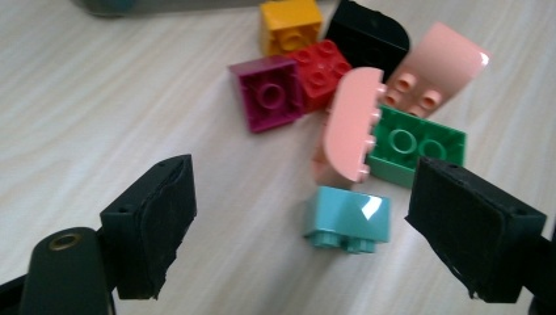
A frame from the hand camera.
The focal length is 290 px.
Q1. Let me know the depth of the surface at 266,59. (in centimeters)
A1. about 15.9 centimeters

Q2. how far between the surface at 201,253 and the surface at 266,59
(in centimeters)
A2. about 10.8 centimeters

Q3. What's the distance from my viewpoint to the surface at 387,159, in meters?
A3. about 0.151 meters

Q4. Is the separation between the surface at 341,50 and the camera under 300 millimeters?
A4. yes

